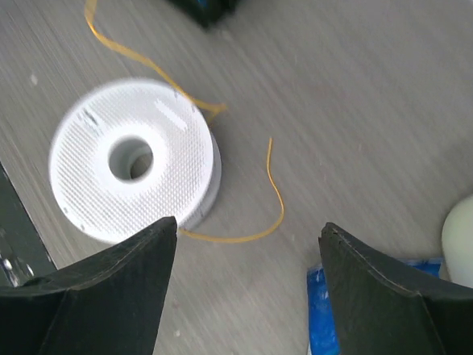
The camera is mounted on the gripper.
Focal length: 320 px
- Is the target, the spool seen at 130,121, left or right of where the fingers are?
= left
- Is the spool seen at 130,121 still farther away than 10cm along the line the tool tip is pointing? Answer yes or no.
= Yes.
